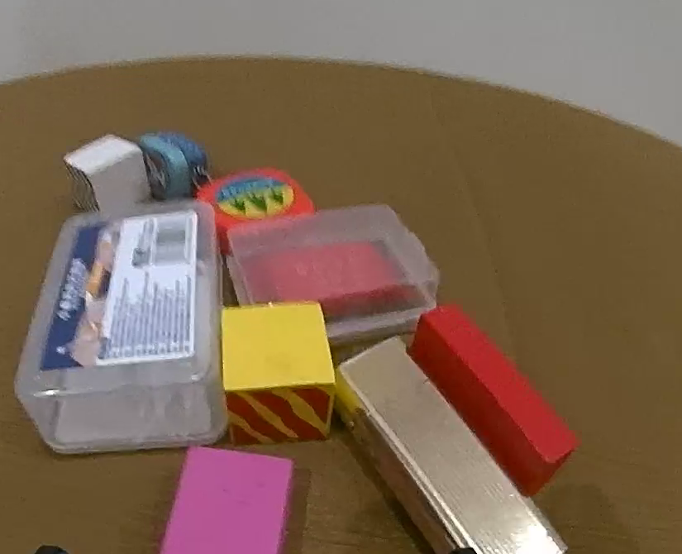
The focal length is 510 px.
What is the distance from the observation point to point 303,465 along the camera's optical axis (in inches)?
5.38

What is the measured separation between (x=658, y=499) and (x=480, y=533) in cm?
8.0

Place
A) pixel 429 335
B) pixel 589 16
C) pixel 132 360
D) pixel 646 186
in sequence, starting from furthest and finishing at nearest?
pixel 589 16 → pixel 646 186 → pixel 429 335 → pixel 132 360

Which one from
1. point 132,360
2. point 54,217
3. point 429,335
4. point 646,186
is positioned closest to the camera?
point 132,360

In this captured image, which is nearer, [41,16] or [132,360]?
[132,360]

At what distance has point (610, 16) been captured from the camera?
356 millimetres

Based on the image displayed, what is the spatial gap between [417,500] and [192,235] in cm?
10.8

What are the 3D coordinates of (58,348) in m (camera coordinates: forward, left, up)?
(0.125, 0.078, -0.018)

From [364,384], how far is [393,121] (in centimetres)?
20.4

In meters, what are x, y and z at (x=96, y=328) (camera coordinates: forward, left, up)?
(0.131, 0.068, -0.013)

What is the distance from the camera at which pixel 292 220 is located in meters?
0.186

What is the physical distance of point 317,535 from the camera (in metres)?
0.121

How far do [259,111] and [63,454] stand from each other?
23.6 centimetres

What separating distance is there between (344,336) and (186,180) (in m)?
0.107

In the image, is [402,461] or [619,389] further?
[619,389]

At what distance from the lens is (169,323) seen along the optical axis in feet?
0.440

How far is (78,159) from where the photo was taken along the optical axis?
0.206 m

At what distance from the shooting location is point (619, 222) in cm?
24.8

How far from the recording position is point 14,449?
125 mm

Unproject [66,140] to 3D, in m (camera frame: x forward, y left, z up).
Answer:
(0.265, 0.157, 0.089)

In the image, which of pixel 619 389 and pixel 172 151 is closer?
pixel 619 389

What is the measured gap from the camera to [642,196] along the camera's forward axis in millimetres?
274

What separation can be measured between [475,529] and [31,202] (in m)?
0.233
